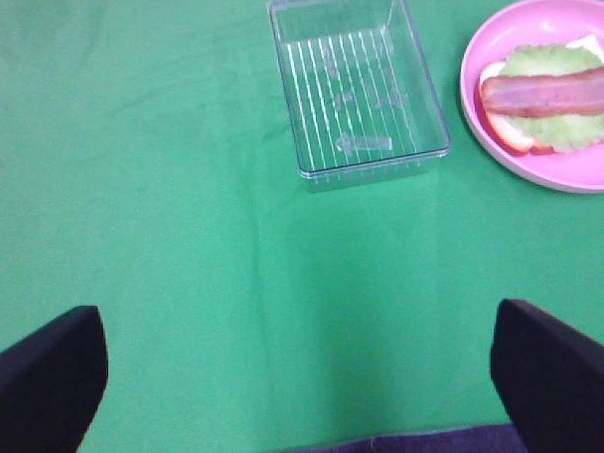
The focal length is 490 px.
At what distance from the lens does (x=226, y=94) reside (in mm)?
496

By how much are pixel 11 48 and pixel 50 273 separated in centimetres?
26.0

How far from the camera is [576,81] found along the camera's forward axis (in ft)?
1.503

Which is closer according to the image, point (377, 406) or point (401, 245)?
point (377, 406)

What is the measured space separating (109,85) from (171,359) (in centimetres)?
28.5

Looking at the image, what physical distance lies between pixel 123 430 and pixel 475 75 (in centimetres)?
44.7

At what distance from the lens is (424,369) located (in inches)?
15.95

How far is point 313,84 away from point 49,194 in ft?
0.912

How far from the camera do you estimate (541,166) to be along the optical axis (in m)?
0.450

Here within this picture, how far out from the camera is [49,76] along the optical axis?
50.7 cm

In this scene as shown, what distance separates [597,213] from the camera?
0.447 m

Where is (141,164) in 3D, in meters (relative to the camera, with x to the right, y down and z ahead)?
(-0.156, -0.060, 0.474)

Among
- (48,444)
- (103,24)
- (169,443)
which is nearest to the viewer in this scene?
(48,444)

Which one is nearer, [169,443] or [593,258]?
[169,443]

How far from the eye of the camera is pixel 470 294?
1.396ft

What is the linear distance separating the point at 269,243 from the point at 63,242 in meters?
0.189

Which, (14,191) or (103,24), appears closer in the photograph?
(14,191)

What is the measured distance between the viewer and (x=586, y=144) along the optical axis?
0.442m

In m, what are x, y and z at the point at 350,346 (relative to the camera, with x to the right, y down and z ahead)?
(0.040, 0.099, 0.413)

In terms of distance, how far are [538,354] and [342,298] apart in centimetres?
32.6

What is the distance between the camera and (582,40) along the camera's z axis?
1.567ft

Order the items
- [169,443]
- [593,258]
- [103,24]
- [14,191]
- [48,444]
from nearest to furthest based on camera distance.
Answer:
[48,444]
[169,443]
[593,258]
[14,191]
[103,24]

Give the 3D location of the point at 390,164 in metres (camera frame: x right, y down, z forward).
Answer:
(0.076, -0.053, 0.419)
